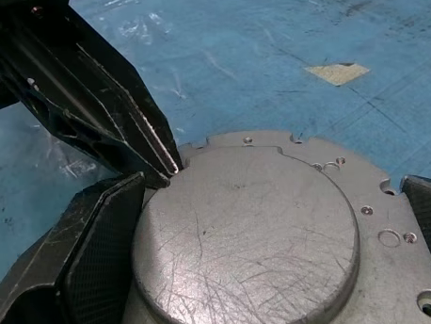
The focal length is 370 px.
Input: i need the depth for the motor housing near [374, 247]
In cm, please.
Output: It's about 8.2 cm away.
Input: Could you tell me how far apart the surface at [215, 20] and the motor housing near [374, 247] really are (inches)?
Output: Somewhere around 9.8 in.
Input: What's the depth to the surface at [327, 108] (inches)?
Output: Close to 7.5 in.
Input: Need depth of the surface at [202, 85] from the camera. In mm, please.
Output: Maybe 226 mm.
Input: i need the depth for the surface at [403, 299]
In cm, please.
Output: I'd say 7.3 cm.
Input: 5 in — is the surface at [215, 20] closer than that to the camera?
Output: No.
